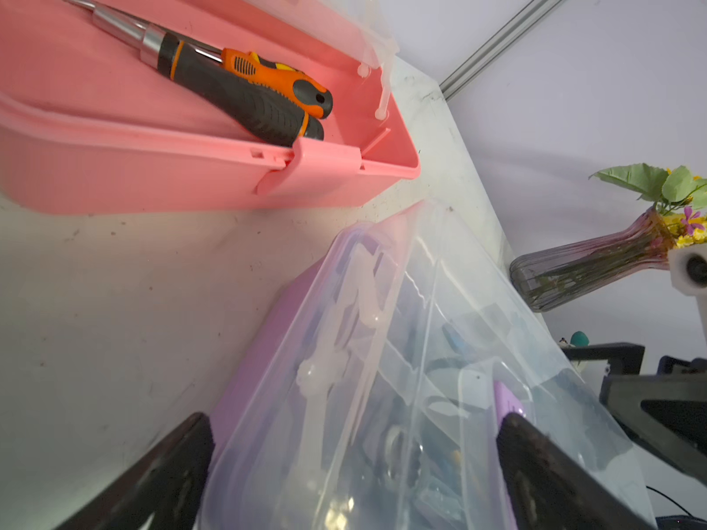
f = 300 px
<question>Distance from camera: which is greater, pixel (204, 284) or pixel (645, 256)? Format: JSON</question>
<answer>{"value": "pixel (645, 256)"}</answer>
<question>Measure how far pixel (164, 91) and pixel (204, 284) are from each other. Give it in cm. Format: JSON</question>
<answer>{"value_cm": 12.8}</answer>
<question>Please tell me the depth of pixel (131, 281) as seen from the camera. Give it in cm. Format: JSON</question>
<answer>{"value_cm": 15.3}</answer>
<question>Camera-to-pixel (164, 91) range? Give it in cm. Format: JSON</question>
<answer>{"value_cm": 20.0}</answer>
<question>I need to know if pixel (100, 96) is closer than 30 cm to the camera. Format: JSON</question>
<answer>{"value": true}</answer>
